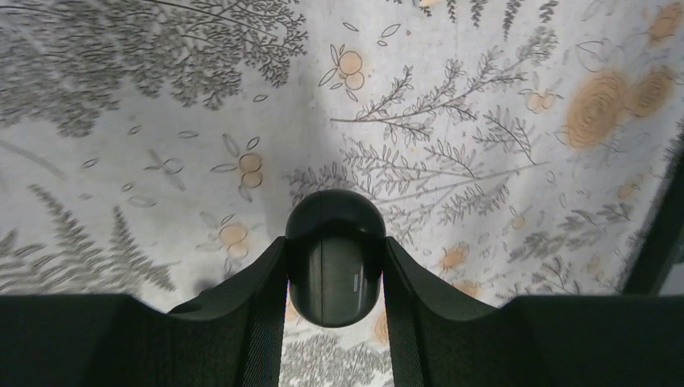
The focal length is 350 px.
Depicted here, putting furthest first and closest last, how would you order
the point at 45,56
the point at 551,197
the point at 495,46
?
the point at 551,197
the point at 495,46
the point at 45,56

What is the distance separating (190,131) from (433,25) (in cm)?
11.3

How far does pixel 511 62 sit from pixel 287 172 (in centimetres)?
12.3

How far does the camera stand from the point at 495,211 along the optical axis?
210 mm

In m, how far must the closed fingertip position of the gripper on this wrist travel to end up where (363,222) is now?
0.027

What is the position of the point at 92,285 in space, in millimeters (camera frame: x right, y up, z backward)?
(-114, -40, -155)

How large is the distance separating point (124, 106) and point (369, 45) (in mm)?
100

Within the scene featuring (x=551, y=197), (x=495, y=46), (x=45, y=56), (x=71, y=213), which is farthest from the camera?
(x=551, y=197)

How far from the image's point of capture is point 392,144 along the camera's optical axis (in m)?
0.170

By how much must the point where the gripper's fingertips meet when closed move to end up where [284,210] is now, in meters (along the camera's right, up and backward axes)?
(-0.026, 0.012, -0.019)

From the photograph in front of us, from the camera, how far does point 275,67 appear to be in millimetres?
140

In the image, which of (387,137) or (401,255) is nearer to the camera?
(401,255)

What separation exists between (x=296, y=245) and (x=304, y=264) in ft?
0.045

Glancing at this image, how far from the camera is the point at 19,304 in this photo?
0.033 metres

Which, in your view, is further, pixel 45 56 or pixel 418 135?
pixel 418 135

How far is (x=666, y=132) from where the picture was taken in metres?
0.226

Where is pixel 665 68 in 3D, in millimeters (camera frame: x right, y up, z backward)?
(189, 75, -202)

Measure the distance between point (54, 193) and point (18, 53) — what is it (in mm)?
51

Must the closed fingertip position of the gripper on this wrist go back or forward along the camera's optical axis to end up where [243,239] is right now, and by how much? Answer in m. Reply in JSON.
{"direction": "forward", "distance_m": 0.019}

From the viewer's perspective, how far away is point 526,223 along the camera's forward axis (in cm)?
22.3

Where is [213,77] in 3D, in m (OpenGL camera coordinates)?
(-0.051, 0.047, -0.135)

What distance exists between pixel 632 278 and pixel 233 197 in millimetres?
323

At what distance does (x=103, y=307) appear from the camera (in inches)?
1.30

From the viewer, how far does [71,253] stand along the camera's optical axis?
14.7 cm

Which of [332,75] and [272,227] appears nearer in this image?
[332,75]

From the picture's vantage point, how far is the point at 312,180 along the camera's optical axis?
16.5cm

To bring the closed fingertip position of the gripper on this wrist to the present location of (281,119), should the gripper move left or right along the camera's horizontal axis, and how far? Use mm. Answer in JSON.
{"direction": "left", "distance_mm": 24}
